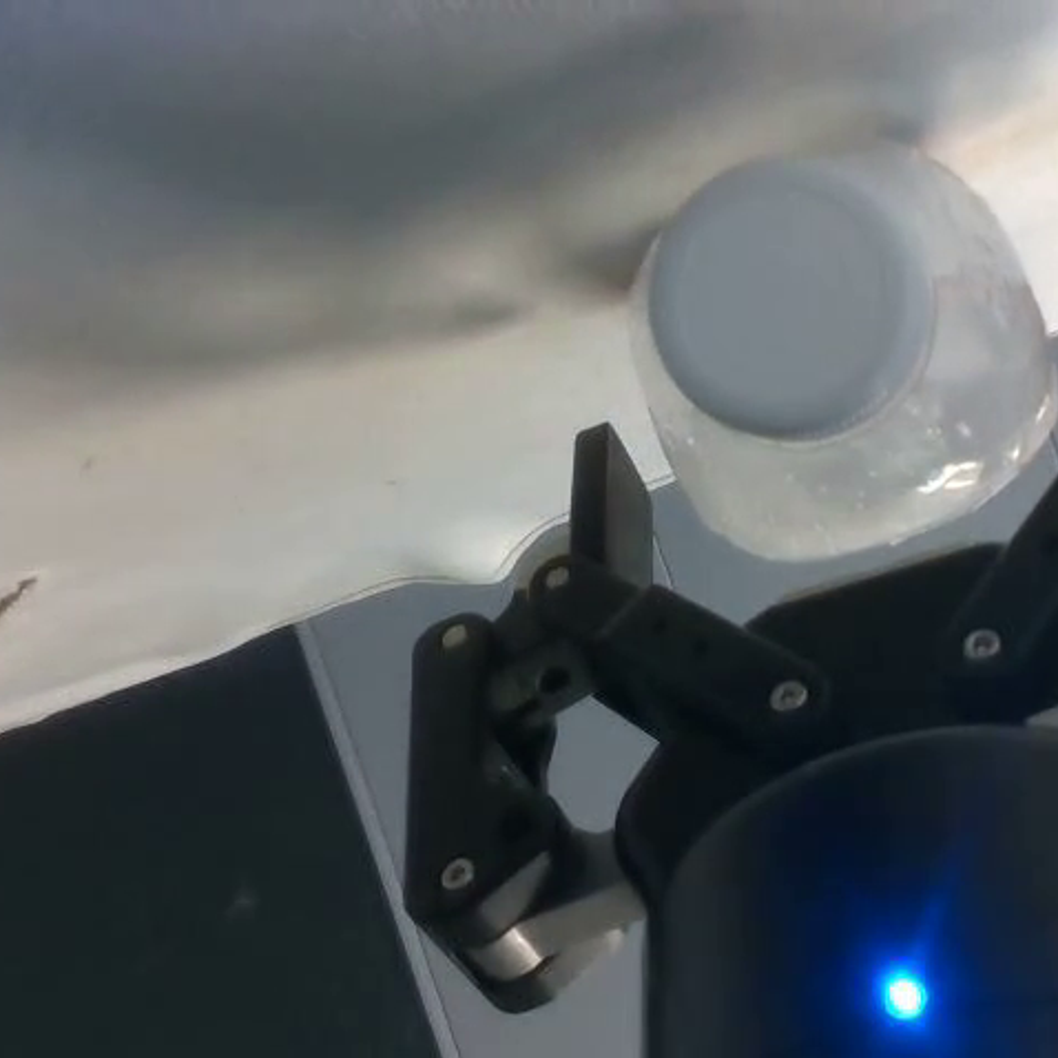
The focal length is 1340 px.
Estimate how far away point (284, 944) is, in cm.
123.3
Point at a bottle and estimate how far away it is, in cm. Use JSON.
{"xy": [846, 375], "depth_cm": 15.1}
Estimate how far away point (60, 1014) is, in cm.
99.8
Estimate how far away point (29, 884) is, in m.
1.004
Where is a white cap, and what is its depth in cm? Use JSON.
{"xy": [793, 297], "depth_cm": 15.1}
